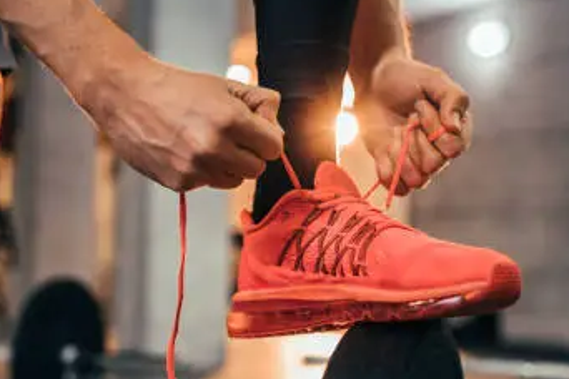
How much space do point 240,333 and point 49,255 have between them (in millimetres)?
4399

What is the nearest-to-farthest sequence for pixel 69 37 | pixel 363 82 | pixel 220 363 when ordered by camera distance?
pixel 69 37 → pixel 363 82 → pixel 220 363

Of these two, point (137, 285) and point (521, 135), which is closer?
point (137, 285)

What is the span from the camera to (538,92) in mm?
5620

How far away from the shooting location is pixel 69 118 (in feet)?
16.9

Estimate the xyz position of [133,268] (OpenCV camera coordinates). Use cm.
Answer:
(-56, 29, 354)

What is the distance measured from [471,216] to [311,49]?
5.29 m

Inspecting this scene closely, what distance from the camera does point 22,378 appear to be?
1.86m

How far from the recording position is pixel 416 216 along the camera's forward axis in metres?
6.24

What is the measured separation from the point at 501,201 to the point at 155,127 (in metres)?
5.41

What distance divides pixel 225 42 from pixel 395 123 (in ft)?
9.00

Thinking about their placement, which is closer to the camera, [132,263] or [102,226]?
[132,263]

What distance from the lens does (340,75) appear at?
77 cm

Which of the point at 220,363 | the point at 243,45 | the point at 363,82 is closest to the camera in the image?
the point at 363,82

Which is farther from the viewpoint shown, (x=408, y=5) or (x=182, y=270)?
(x=408, y=5)

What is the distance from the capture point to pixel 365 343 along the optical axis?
0.63m

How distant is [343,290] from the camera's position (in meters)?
0.65

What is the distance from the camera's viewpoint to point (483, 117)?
230 inches

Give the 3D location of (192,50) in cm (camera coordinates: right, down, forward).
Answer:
(-33, -50, 347)

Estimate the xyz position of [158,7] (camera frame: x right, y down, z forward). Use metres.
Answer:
(-0.45, -0.65, 3.47)

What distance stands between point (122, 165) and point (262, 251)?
11.1 feet

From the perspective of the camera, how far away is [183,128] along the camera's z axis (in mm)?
549

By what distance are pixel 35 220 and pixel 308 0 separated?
4.52 metres
